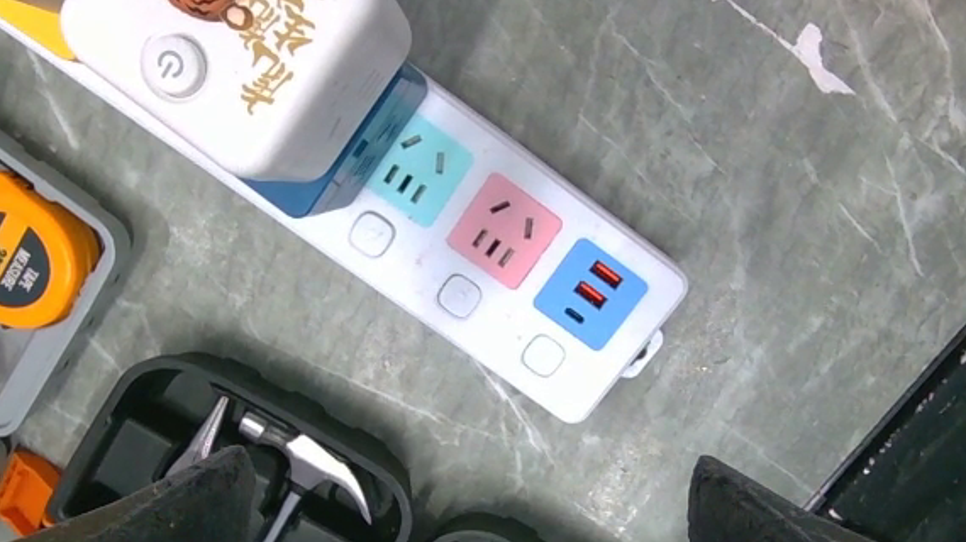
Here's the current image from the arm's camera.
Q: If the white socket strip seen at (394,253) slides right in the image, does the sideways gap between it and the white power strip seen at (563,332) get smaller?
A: yes
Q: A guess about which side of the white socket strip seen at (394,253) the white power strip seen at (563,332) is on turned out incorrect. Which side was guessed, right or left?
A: left
